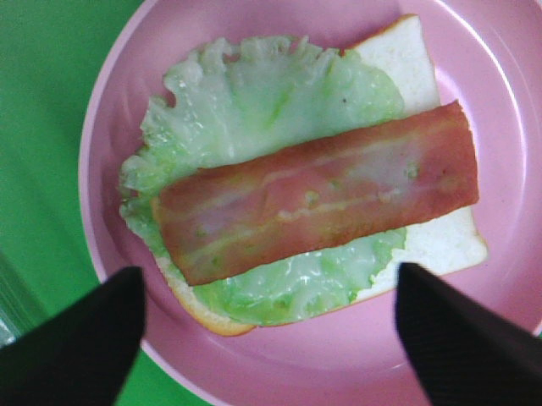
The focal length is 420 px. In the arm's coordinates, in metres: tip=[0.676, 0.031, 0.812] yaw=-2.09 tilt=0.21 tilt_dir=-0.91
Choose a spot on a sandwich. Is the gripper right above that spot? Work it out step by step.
Sandwich: at (252, 249)
Going straight down, the gripper lands at: (258, 248)
Offset right in the picture ≈ -0.002 m
Offset up in the picture ≈ 0.000 m
Picture right, in the arm's axes = (cos(yaw), sin(yaw)) = (cos(-2.09), sin(-2.09)) = (-0.496, -0.868)
Picture up, in the arm's axes = (-sin(yaw), cos(yaw)) = (0.868, -0.496)
Move = offset right · picture right + offset up · picture up = -0.002 · (-0.496, -0.868) + 0.000 · (0.868, -0.496) = (0.001, 0.002) m
Goal = tip + move = (0.676, 0.031) + (0.001, 0.002) = (0.677, 0.033) m
Length of the move = √(0.001² + 0.002²) = 0.002 m
Lined up (within 0.02 m)? 0.002 < 0.02, so yes
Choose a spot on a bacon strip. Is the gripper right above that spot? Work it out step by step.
Bacon strip: at (332, 190)
Going straight down, the gripper lands at: (258, 248)
Offset right in the picture ≈ 0.029 m
Offset up in the picture ≈ 0.022 m
Picture right, in the arm's axes = (cos(yaw), sin(yaw)) = (cos(-2.09), sin(-2.09)) = (-0.496, -0.868)
Picture up, in the arm's axes = (-sin(yaw), cos(yaw)) = (0.868, -0.496)
Move = offset right · picture right + offset up · picture up = 0.029 · (-0.496, -0.868) + 0.022 · (0.868, -0.496) = (0.005, -0.036) m
Goal = tip + move = (0.676, 0.031) + (0.005, -0.036) = (0.681, -0.005) m
Length of the move = √(0.005² + (-0.036)²) = 0.036 m
Lined up (within 0.02 m)? 0.036 ≥ 0.02, so no
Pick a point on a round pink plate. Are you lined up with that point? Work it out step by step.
Round pink plate: at (341, 357)
Going straight down, the gripper lands at: (258, 248)
Offset right in the picture ≈ 0.042 m
Offset up in the picture ≈ -0.060 m
Picture right, in the arm's axes = (cos(yaw), sin(yaw)) = (cos(-2.09), sin(-2.09)) = (-0.496, -0.868)
Picture up, in the arm's axes = (-sin(yaw), cos(yaw)) = (0.868, -0.496)
Move = offset right · picture right + offset up · picture up = 0.042 · (-0.496, -0.868) + (-0.060) · (0.868, -0.496) = (-0.073, -0.007) m
Goal = tip + move = (0.676, 0.031) + (-0.073, -0.007) = (0.603, 0.024) m
Length of the move = √((-0.073)² + (-0.007)²) = 0.073 m
Lined up (within 0.02 m)? 0.073 ≥ 0.02, so no
